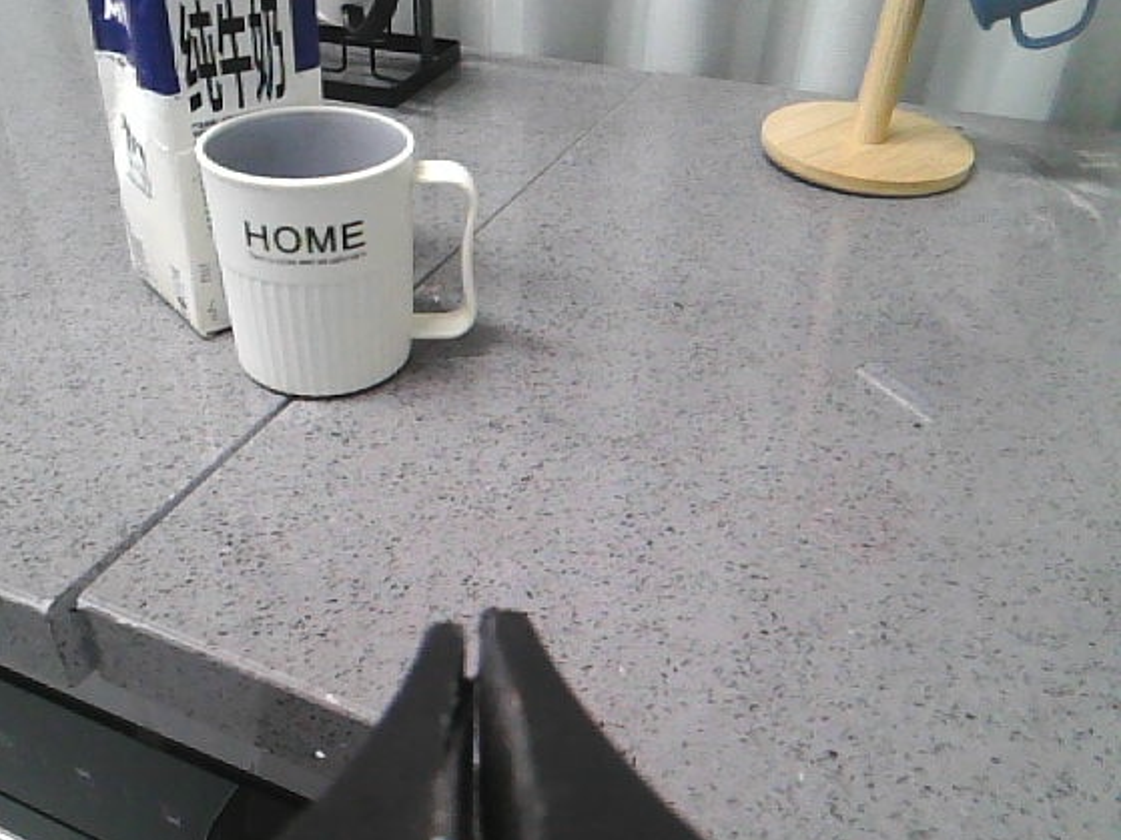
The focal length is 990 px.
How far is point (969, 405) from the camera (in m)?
0.408
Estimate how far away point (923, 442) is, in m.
0.389
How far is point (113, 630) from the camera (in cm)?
31.6
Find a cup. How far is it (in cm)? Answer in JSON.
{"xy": [307, 185], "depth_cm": 34.9}
